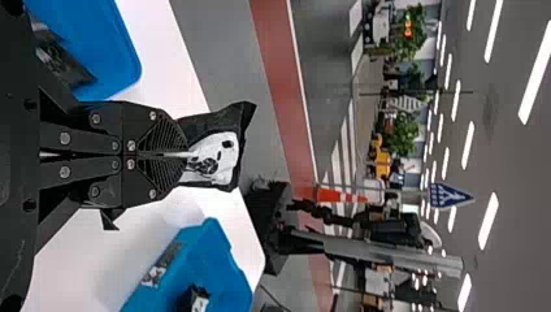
Who is nearer to the camera, the spot at 173,27 or the spot at 342,17?
=> The spot at 173,27 is closer to the camera.
What is the distance between the camera and the spot at 246,187? Roughly is fine.
=> I'd say 2.3 metres.
What depth does the camera see the spot at 412,24 at? Roughly is fine.
=> Around 9.0 metres.
Distance of the spot at 524,297 from the lens? Roughly is fine.
=> 3.6 metres.
Say whether the spot at 118,33 sits closer to the lens than the spot at 267,53 does.
=> yep
Find the distance between the spot at 246,187 and the spot at 267,53. Roughly is fine.
=> approx 1.3 metres
I need the actual distance from the spot at 412,24 to the spot at 342,17, not the on-screen one. Roughly is fine.
=> Somewhere around 4.8 metres.
